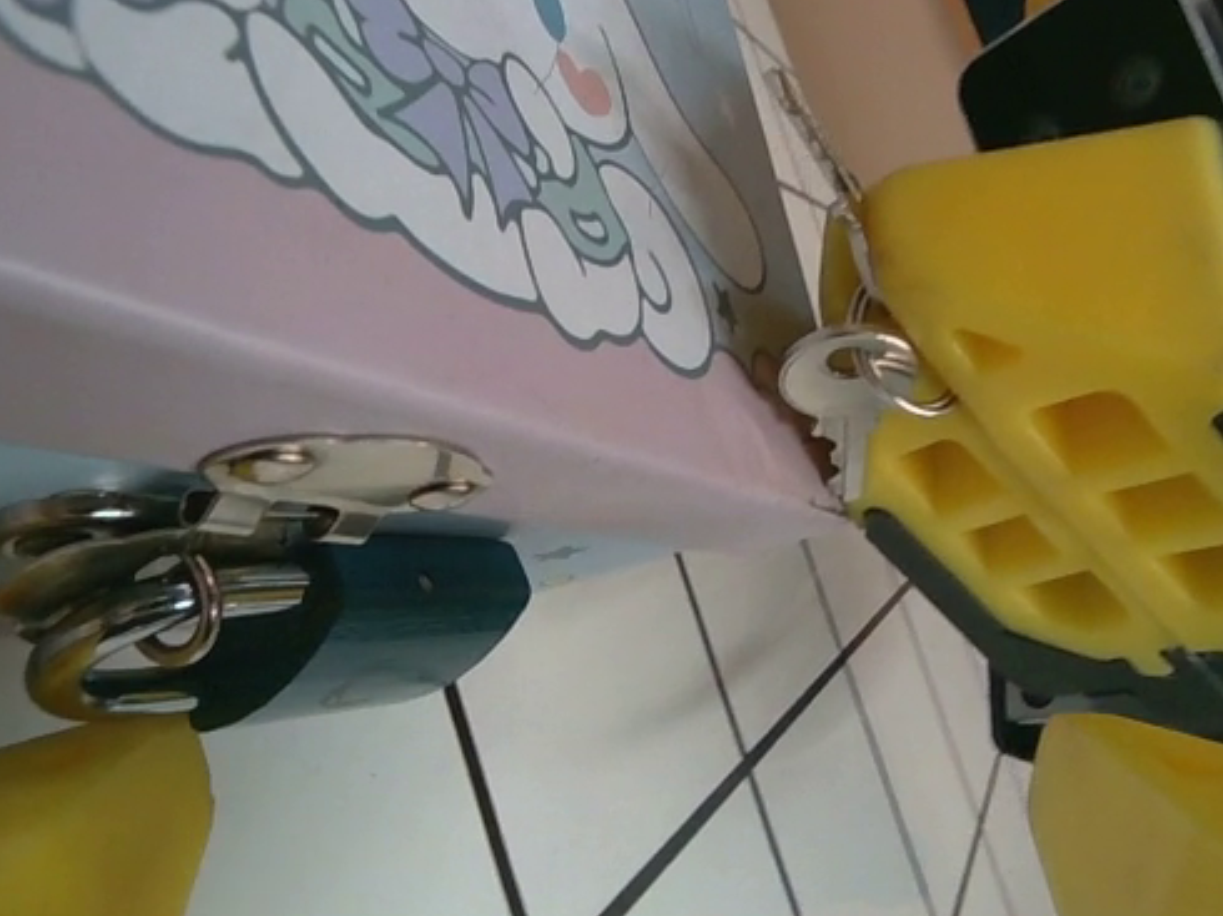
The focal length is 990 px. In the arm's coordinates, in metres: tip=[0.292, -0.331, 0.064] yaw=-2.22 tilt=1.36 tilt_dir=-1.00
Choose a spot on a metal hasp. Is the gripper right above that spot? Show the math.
Metal hasp: pixel (323, 475)
Spot straight below the gripper: (217, 848)
Error right in the image ≈ -0.044 m, after correcting for the viewing angle (in raw pixels, the point is right of the landing spot)
Error up in the image ≈ 0.005 m
Image right, in the arm's axes = (cos(yaw), sin(yaw)) = (cos(-2.22), sin(-2.22)) = (-0.605, -0.797)
Image up, in the arm's axes = (-sin(yaw), cos(yaw)) = (0.797, -0.605)
Move = error right · image right + error up · image up = -0.044 · (-0.605, -0.797) + 0.005 · (0.797, -0.605) = (0.031, 0.032) m
Goal = tip + move = (0.292, -0.331) + (0.031, 0.032) = (0.323, -0.299) m
Distance to move = √(0.031² + 0.032²) = 0.045 m
Lined up (within 0.02 m)? 0.045 ≥ 0.02, so no
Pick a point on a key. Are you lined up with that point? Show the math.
Key: pixel (839, 368)
Spot straight below the gripper: (217, 848)
Error right in the image ≈ 0.000 m
Error up in the image ≈ 0.036 m
Image right, in the arm's axes = (cos(yaw), sin(yaw)) = (cos(-2.22), sin(-2.22)) = (-0.605, -0.797)
Image up, in the arm's axes = (-sin(yaw), cos(yaw)) = (0.797, -0.605)
Move = error right · image right + error up · image up = 0.000 · (-0.605, -0.797) + 0.036 · (0.797, -0.605) = (0.029, -0.022) m
Goal = tip + move = (0.292, -0.331) + (0.029, -0.022) = (0.321, -0.353) m
Distance to move = √(0.029² + (-0.022)²) = 0.036 m
Lined up (within 0.02 m)? 0.036 ≥ 0.02, so no
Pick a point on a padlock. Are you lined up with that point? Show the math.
Padlock: pixel (348, 620)
Spot straight below the gripper: (217, 848)
Error right in the image ≈ -0.028 m, after correcting for the viewing angle (in raw pixels, the point is right of the landing spot)
Error up in the image ≈ 0.005 m
Image right, in the arm's axes = (cos(yaw), sin(yaw)) = (cos(-2.22), sin(-2.22)) = (-0.605, -0.797)
Image up, in the arm's axes = (-sin(yaw), cos(yaw)) = (0.797, -0.605)
Move = error right · image right + error up · image up = -0.028 · (-0.605, -0.797) + 0.005 · (0.797, -0.605) = (0.021, 0.019) m
Goal = tip + move = (0.292, -0.331) + (0.021, 0.019) = (0.313, -0.312) m
Distance to move = √(0.021² + 0.019²) = 0.028 m
Lined up (within 0.02 m)? 0.028 ≥ 0.02, so no
